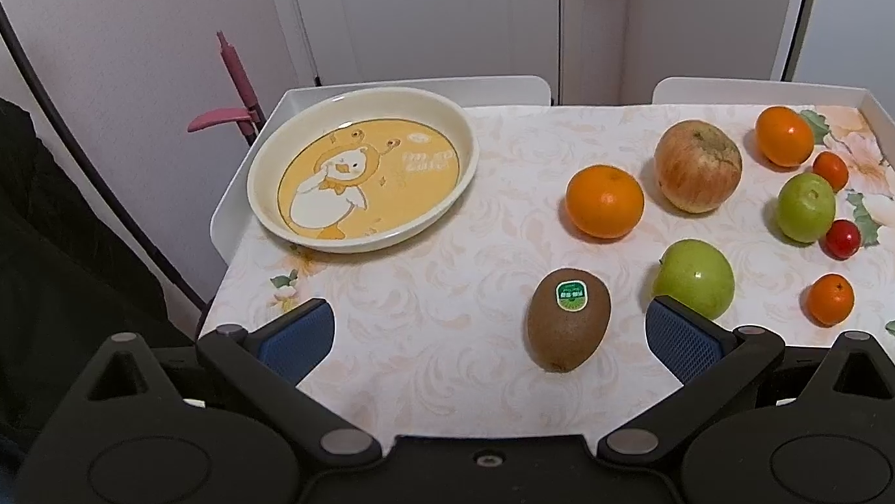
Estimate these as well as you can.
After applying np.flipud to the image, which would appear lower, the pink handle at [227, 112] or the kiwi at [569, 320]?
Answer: the pink handle
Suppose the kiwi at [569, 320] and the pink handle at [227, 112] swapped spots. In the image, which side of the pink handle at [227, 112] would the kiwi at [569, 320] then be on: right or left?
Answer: left
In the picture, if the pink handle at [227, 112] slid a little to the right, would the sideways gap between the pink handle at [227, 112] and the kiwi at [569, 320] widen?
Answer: no
